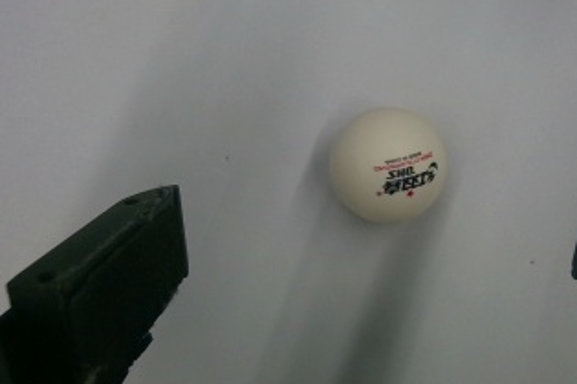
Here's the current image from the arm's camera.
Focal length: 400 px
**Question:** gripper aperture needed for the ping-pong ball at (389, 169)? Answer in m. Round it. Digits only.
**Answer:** 0.04

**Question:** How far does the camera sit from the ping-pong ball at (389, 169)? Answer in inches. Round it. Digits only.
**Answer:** 5

